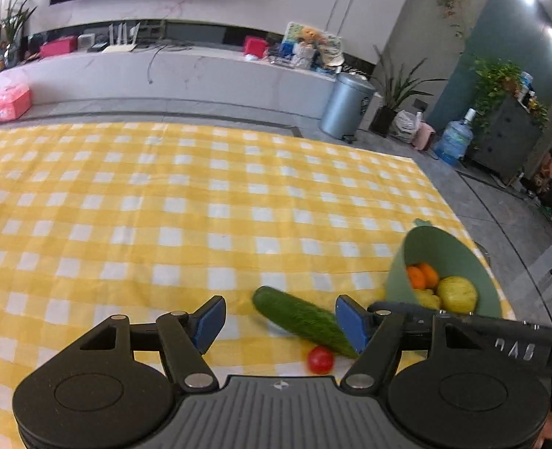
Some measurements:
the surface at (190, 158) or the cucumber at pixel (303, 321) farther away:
The surface at (190, 158)
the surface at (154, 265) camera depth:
28.6 cm
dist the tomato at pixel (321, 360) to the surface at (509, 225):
252.3 cm
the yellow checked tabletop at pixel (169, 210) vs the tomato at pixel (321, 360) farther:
The yellow checked tabletop
